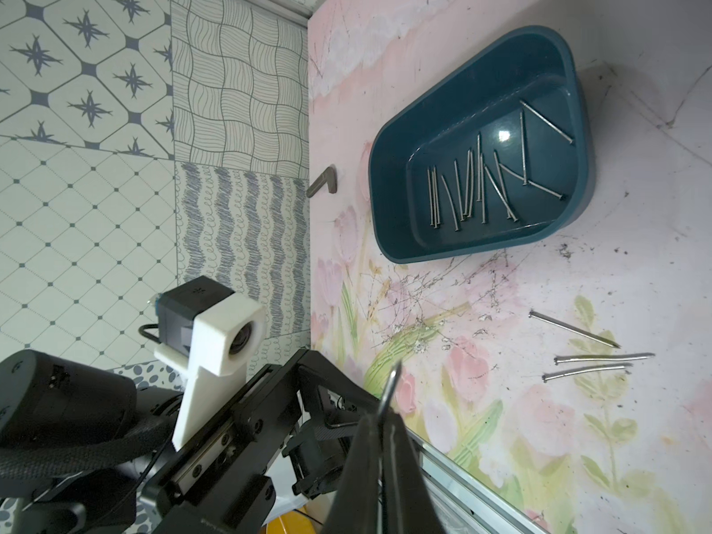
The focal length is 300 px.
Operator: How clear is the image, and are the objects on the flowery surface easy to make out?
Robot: The image is reasonably clear and evenly lit, so the objects on the surface are easy to make out.
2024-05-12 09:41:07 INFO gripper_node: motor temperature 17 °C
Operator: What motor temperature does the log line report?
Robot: 17 °C
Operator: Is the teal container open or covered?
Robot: Open, with no lid
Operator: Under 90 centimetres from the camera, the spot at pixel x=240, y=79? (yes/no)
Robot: Yes.
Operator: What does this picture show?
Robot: A robot gripper reaches over a floral-print surface holding a teal container of nails, with a few more nails lying loose beside it and a patterned tile floor below.
